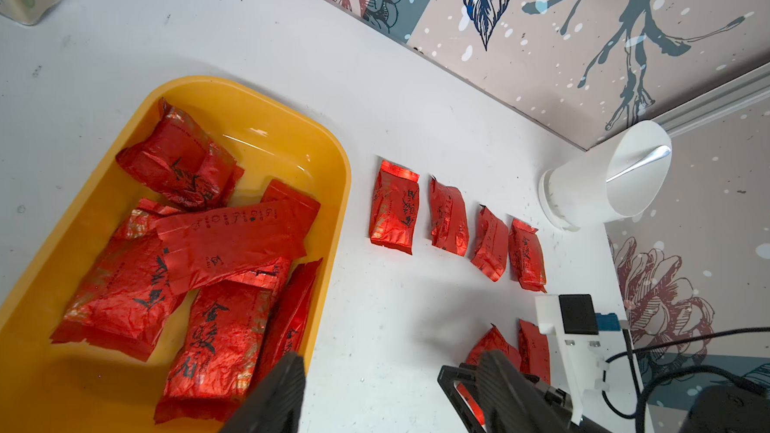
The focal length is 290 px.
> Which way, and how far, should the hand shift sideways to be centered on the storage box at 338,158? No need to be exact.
Left: 0.06 m.
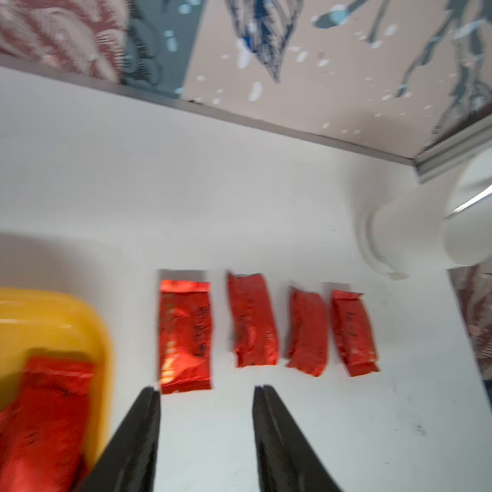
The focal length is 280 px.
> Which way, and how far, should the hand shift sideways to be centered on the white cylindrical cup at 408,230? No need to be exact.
Right: 0.27 m.
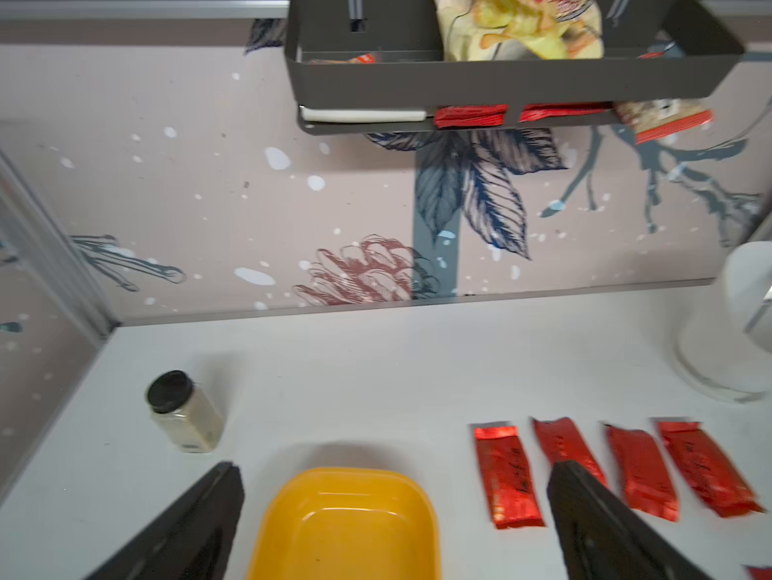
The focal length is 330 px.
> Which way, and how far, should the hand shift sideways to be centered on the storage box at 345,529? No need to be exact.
Left: 0.06 m.
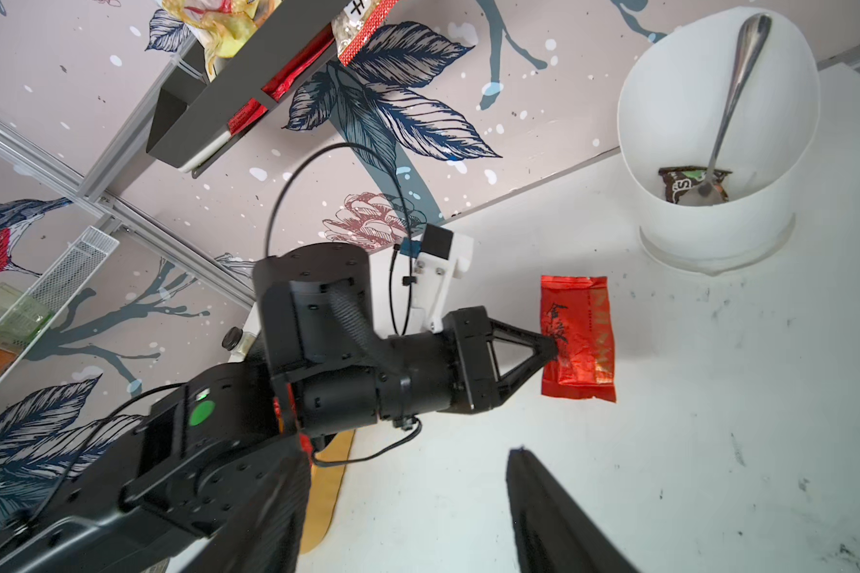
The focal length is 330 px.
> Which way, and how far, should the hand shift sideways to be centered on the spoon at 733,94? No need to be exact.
Right: 0.27 m.
